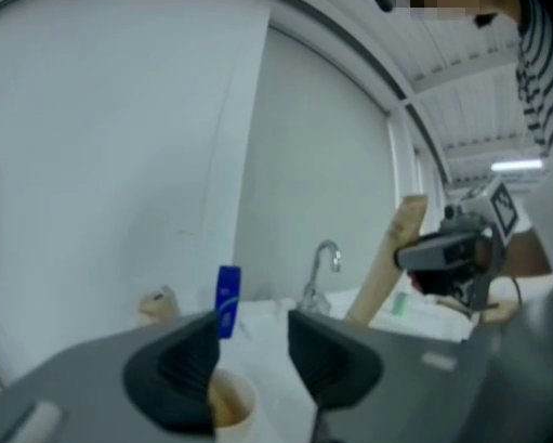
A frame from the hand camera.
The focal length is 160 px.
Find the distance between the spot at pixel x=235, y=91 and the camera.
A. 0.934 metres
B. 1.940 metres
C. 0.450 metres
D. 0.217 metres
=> C. 0.450 metres
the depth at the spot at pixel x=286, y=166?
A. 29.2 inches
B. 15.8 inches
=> A. 29.2 inches
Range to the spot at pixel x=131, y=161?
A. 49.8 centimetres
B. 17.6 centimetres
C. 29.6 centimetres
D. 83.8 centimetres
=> C. 29.6 centimetres
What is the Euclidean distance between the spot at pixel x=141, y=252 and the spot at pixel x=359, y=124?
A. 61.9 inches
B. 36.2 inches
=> A. 61.9 inches
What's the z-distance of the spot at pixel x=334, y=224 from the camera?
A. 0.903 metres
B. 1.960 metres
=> A. 0.903 metres
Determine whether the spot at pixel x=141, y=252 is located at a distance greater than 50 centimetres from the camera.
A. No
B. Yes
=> A. No
